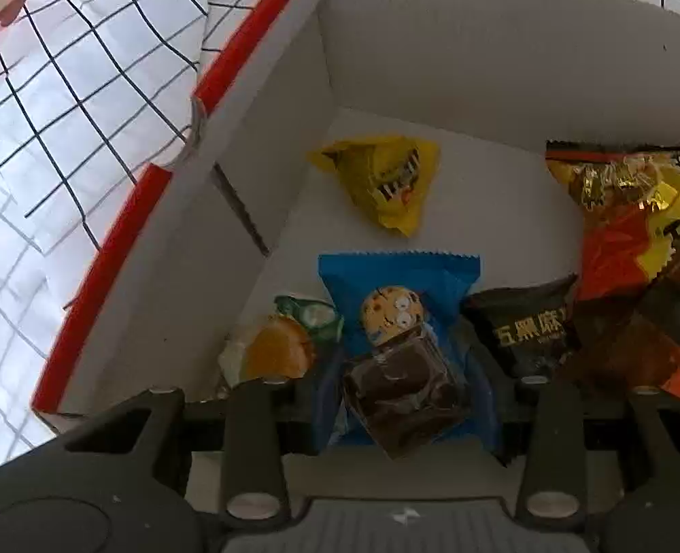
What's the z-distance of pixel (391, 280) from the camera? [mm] 199
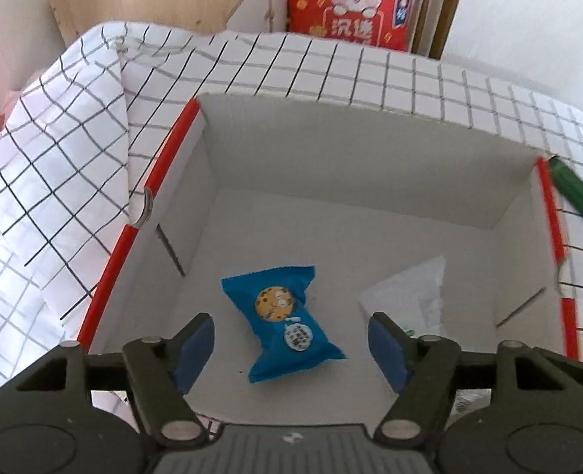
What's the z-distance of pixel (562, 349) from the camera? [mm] 170
